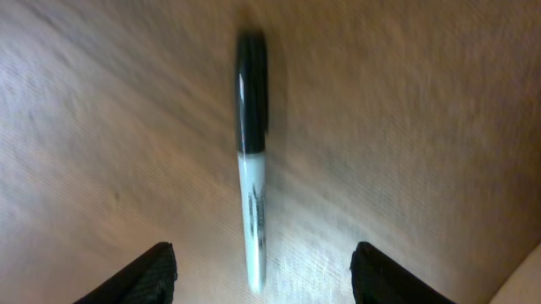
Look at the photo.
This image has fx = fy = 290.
What's the z-distance of the surface at <18, 39> from the camera? Answer in a sentence. From where the picture was taken, the surface at <18, 39> is about 4.7 inches away.
Next: depth of the surface at <33, 165> minus depth of the surface at <293, 53>. Answer in a sentence. The surface at <33, 165> is farther from the camera than the surface at <293, 53> by 0.9 inches.
what depth is the surface at <217, 198> at
Answer in a sentence. In this image, the depth of the surface at <217, 198> is roughly 5.8 inches.
Is the surface at <106, 29> nearer to the point the photo was taken from than the surface at <432, 227>? yep
How far is the surface at <271, 208> from where the picture was taken? Answer in a sentence. The photo places the surface at <271, 208> at a depth of 5.9 inches.
How far does the surface at <106, 29> sit from the surface at <432, 227>? Answer in a sentence. The distance from the surface at <432, 227> to the surface at <106, 29> is 7.2 inches.
